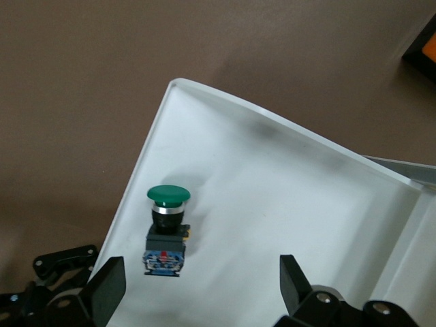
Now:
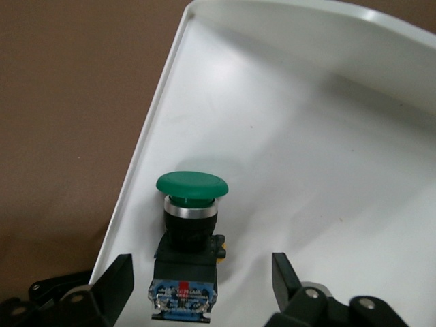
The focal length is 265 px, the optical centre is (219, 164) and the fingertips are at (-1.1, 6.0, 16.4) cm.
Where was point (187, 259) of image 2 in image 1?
[166, 238]
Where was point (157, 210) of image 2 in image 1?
[148, 206]
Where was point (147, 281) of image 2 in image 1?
[141, 251]
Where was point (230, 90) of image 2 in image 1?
[198, 131]
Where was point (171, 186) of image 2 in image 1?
[155, 195]
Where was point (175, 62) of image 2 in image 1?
[163, 112]
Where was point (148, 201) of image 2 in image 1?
[143, 200]
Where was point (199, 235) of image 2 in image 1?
[173, 223]
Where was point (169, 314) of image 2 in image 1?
[155, 271]
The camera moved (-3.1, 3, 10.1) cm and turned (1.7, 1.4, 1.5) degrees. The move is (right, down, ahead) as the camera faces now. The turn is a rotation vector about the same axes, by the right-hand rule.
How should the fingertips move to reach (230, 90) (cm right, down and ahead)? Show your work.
In image 1: (198, 131)
Lens distortion: small
Without the rotation = (198, 131) rotated by (-1.7, -1.4, -1.5) degrees = (191, 140)
Disparity in y = 140 − 90 = 50 px
Pixels from centre = 140 − 164 = -24 px
Depth = (focal length × move down − pixels from centre × move ahead) / disparity = (265 × 3 − (-24) × 10.1) / 50 = (795 − (-242.4)) / 50 = 1037.4 / 50 = 20.7 cm
Right of the camera = (x − centre x) × depth / focal length = (230 − 219) × 20.7 / 265 = 0.9 cm
Down from the camera = (y − centre y) × depth / focal length = (90 − 164) × 20.7 / 265 = -5.8 cm
Offset = (right, down, depth) − fingertips = (0.9, -5.8, 20.7) − (-1.1, 6.0, 16.4) = (2.0, -11.8, 4.3) cm
Would closing now pinch that exact spot? no
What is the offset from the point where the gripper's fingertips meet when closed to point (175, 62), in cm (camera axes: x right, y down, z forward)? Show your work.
In image 1: (163, 112)
Lens distortion: small
Without the rotation = (163, 112) rotated by (-1.7, -1.4, -1.5) degrees = (155, 121)
Disparity in y = 121 − 62 = 59 px
Pixels from centre = 121 − 164 = -43 px
Depth = (focal length × move down − pixels from centre × move ahead) / disparity = (265 × 3 − (-43) × 10.1) / 59 = (795 − (-434.3)) / 59 = 1229.3 / 59 = 20.8 cm
Right of the camera = (x − centre x) × depth / focal length = (175 − 219) × 20.8 / 265 = -3.5 cm
Down from the camera = (y − centre y) × depth / focal length = (62 − 164) × 20.8 / 265 = -8.0 cm
Offset = (right, down, depth) − fingertips = (-3.5, -8.0, 20.8) − (-1.1, 6.0, 16.4) = (-2.4, -14.0, 4.4) cm
Would closing now pinch that exact spot? no
